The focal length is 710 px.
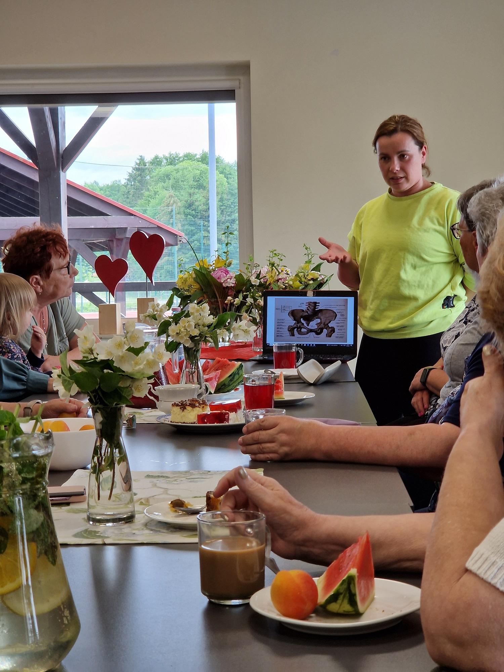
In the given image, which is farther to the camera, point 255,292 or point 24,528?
point 255,292

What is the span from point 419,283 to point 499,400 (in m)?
2.45

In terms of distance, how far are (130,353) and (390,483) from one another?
0.53m

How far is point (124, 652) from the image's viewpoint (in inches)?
27.3

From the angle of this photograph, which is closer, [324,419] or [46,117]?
[324,419]

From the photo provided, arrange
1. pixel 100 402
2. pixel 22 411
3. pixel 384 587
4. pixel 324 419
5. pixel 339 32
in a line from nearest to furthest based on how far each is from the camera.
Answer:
pixel 384 587 < pixel 100 402 < pixel 324 419 < pixel 22 411 < pixel 339 32

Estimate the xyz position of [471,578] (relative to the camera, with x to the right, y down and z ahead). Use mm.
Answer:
(227, 250, 729)

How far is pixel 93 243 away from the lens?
4.90 meters

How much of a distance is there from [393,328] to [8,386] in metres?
1.79

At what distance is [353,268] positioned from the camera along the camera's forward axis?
12.0ft

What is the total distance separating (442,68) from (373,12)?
551 millimetres

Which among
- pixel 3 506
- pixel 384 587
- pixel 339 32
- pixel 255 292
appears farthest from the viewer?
pixel 339 32

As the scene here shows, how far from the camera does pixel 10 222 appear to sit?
4.87 meters

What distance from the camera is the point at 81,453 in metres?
1.39

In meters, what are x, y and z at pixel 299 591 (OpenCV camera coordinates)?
(0.05, 0.26, 0.73)

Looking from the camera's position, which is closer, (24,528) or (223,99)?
(24,528)

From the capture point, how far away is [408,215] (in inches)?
134

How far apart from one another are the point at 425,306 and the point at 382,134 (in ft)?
2.77

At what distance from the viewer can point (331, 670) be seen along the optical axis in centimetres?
66

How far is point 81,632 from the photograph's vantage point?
741 mm

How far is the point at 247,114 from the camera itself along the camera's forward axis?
15.4ft

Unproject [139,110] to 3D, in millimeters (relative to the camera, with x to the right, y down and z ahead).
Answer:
(-764, -1541, 4812)

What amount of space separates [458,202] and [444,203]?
1.24 m
